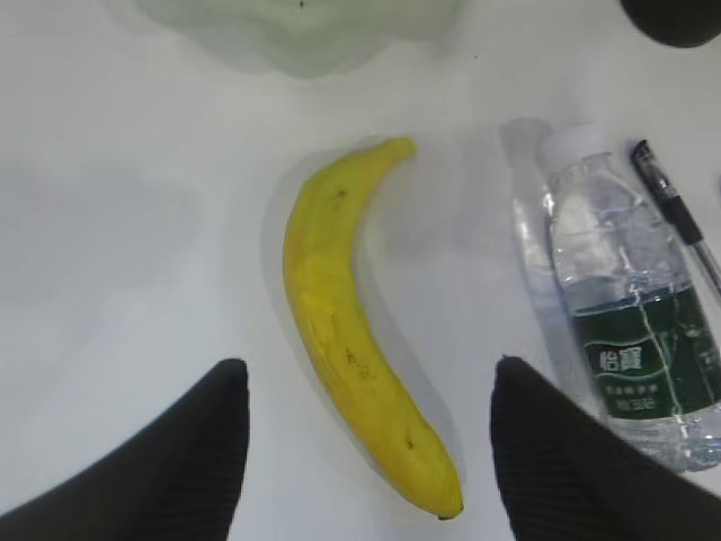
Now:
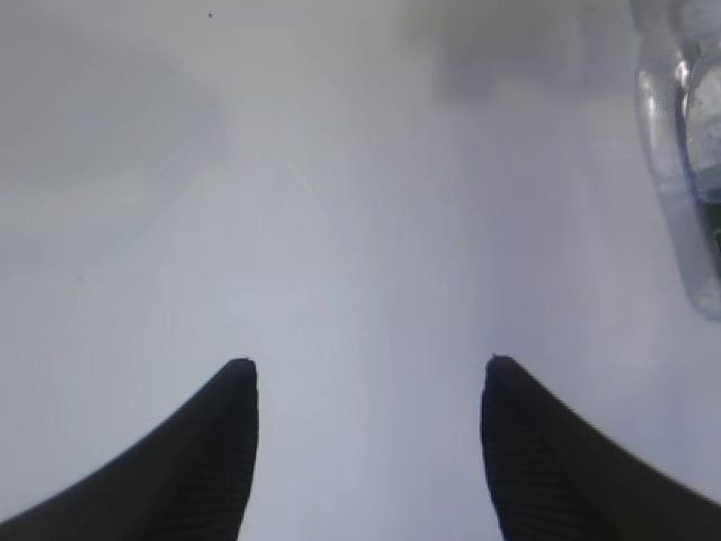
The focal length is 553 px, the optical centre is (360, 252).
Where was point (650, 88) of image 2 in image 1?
[522, 214]
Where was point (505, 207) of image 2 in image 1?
[396, 312]
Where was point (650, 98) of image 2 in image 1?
[522, 223]
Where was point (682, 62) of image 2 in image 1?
[548, 194]
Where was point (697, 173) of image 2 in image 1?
[566, 288]
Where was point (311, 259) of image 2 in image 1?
[196, 355]
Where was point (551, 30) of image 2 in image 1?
[436, 158]
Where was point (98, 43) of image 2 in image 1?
[2, 126]
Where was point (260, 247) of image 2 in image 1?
[142, 339]
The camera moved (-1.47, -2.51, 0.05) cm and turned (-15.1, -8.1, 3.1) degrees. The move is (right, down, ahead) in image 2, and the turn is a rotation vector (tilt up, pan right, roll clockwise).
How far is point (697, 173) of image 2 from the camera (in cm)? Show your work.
Same point in image 1: (566, 288)
Lens distortion: small
With the camera's turn undone = (566, 288) rotated by (15.1, 8.1, -3.1) degrees = (664, 123)
Disparity in y = 123 - 173 = -50 px
Pixels from centre = 123 - 252 = -129 px
Depth = (focal length × move down - pixels from centre × move ahead) / disparity = (553 × (-2.51) - (-129) × 0.05) / (-50) = (-1388.03 - (-6.45)) / (-50) = -1381.58 / (-50) = 27.6 cm
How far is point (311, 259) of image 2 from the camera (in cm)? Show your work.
Same point in image 1: (196, 355)
Lens distortion: small
With the camera's turn undone = (196, 355) rotated by (15.1, 8.1, -3.1) degrees = (282, 213)
Disparity in y = 213 - 259 = -46 px
Pixels from centre = 213 - 252 = -39 px
Depth = (focal length × move down - pixels from centre × move ahead) / disparity = (553 × (-2.51) - (-39) × 0.05) / (-46) = (-1388.03 - (-1.95)) / (-46) = -1386.08 / (-46) = 30.1 cm
